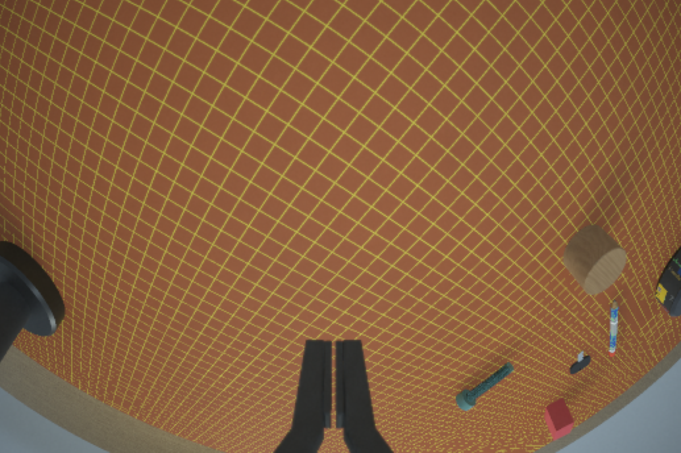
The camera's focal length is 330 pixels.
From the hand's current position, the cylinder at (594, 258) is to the right.
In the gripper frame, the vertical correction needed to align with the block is 290 millimetres down.
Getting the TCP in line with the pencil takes 274 millimetres right and 132 millimetres down.
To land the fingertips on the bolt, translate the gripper 121 millimetres right, 187 millimetres down and 74 millimetres forward.
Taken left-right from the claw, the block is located 282 millimetres right.
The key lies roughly 336 millimetres from the fingertips.
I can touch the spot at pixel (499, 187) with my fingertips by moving 87 millimetres right, 13 millimetres up and 85 millimetres forward.
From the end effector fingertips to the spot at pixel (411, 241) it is 95 millimetres.
